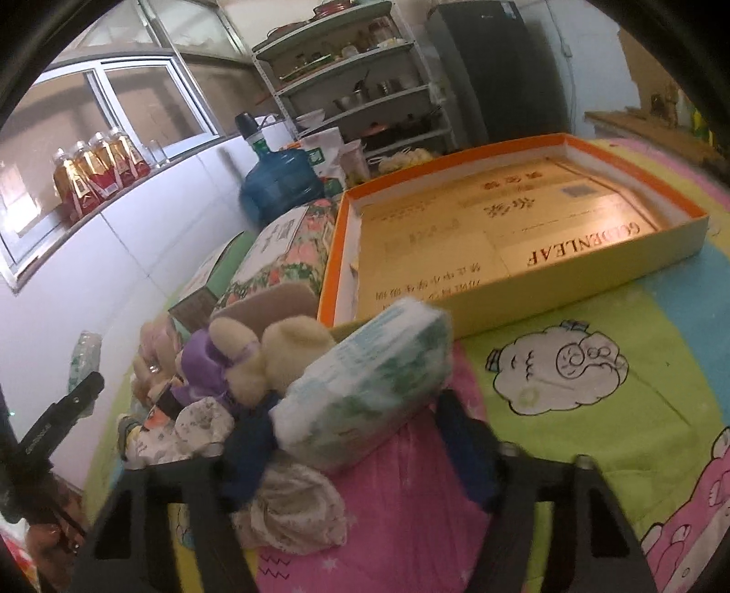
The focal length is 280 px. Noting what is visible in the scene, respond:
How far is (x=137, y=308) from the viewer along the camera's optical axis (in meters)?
0.43

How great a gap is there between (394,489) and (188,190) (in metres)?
0.85

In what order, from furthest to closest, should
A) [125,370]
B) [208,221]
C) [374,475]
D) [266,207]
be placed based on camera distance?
1. [266,207]
2. [208,221]
3. [125,370]
4. [374,475]

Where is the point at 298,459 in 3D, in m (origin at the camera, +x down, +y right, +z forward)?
(0.052, -0.023, 0.092)

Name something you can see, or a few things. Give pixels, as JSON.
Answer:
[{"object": "orange tray", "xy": [675, 237]}]

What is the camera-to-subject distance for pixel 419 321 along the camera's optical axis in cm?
9.2

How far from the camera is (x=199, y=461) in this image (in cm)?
6.4

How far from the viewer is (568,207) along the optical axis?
0.17m

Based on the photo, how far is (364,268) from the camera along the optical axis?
22.2cm

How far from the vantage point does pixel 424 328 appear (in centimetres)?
9.1

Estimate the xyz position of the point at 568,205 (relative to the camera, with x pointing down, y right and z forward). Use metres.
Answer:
(-0.095, 0.172, 0.171)

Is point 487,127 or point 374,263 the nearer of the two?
point 374,263

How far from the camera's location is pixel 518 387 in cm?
11.3

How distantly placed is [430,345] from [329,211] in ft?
0.59

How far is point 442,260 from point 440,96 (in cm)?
182.0

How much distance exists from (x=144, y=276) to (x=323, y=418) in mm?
593

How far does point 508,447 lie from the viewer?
0.229ft

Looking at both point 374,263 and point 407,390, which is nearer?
point 407,390
